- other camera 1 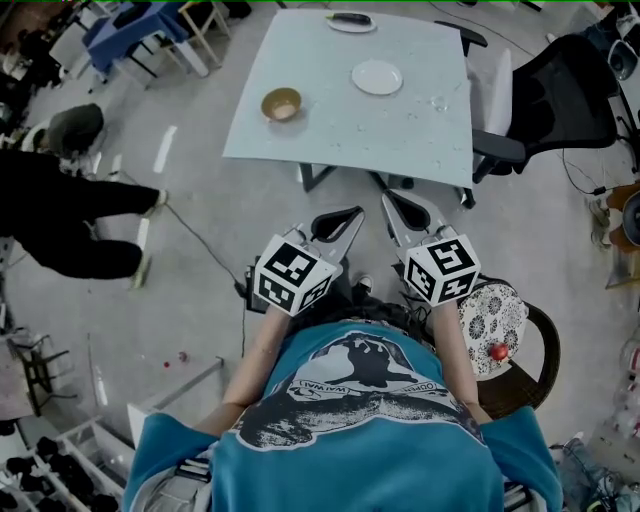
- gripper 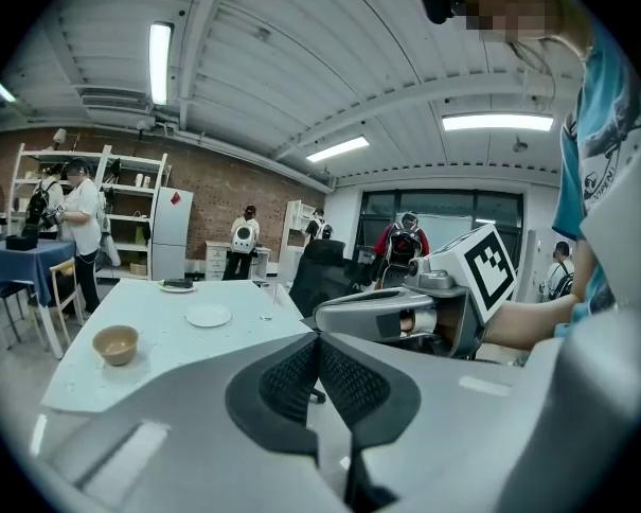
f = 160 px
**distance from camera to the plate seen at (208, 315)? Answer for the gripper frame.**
1.5 ft

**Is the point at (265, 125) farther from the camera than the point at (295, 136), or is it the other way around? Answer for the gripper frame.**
the point at (295, 136)

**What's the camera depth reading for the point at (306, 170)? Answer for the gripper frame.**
12.6 ft

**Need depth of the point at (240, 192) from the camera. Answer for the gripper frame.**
9.8 ft

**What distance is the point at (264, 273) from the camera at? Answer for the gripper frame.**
10.3 ft

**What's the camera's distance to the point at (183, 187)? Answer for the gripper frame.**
7.2 ft

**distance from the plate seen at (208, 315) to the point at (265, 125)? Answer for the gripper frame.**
9.8 ft

